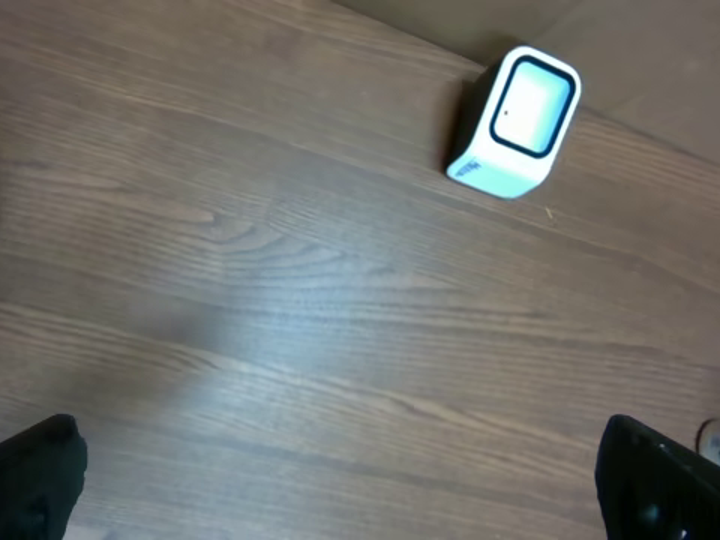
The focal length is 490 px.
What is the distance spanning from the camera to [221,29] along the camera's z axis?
0.462 m

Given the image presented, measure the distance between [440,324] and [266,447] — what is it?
0.210 metres

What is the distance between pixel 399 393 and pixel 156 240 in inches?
10.74

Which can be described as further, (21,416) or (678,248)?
(678,248)

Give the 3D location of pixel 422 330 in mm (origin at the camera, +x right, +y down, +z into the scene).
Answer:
(62, 62, 501)

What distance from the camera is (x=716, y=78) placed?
51.5 cm

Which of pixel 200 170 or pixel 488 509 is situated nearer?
pixel 200 170

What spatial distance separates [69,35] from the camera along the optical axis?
1.361 feet

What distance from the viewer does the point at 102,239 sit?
407 millimetres

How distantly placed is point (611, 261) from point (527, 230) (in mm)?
118

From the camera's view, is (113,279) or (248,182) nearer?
(113,279)

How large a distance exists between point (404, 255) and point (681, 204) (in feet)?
1.269

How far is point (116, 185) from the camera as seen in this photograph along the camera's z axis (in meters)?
0.415

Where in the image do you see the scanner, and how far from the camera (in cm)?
(516, 123), 47.7 cm

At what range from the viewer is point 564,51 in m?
0.519

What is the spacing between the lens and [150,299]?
1.364 feet

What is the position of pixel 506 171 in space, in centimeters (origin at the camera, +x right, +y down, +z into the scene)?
(14.3, -9.7, 49.2)

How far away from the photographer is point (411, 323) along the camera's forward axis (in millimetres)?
498
